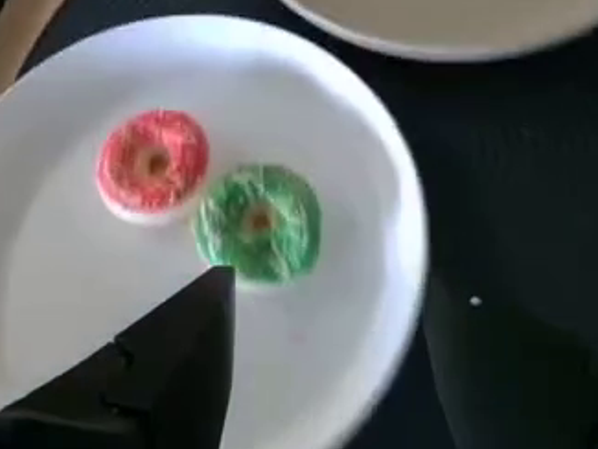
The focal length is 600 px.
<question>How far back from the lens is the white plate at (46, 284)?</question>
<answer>About 234 millimeters.</answer>
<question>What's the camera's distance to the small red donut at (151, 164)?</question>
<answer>Its depth is about 243 millimeters.</answer>
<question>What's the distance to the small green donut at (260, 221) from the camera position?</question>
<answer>It's about 223 millimeters away.</answer>
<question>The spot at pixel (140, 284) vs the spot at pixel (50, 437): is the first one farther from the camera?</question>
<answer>yes</answer>
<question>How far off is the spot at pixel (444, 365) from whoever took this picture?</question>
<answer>About 95 millimeters from the camera.</answer>
